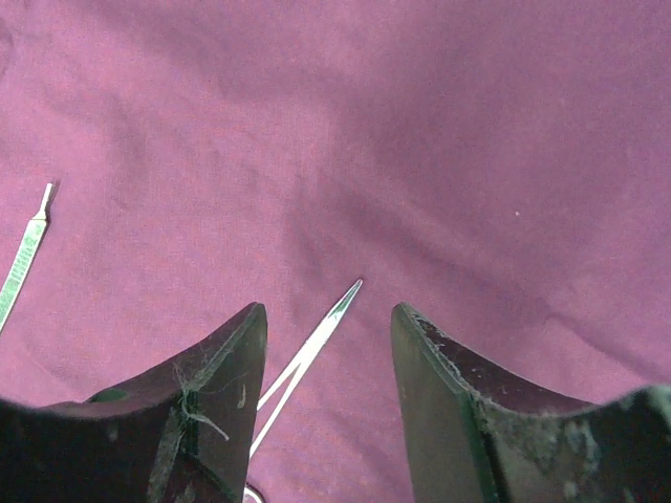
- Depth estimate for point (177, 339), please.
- ~0.244 metres
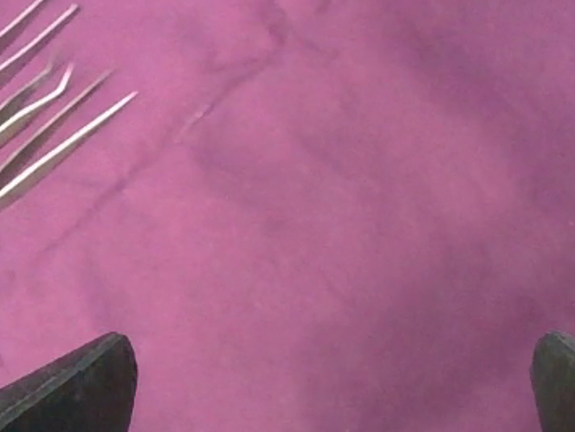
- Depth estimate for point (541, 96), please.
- ~0.252 metres
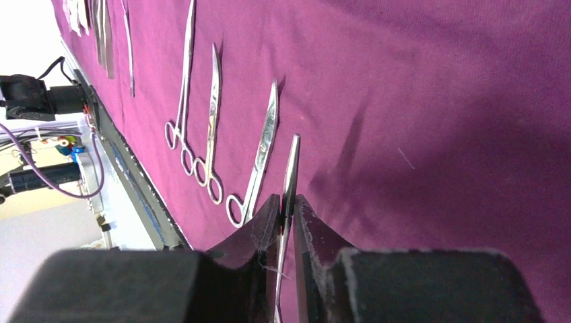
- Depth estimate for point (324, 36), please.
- ~0.133 metres
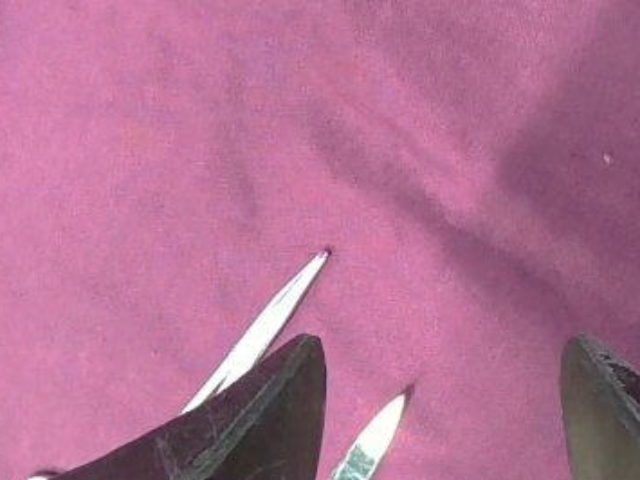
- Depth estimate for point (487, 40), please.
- ~0.203 metres
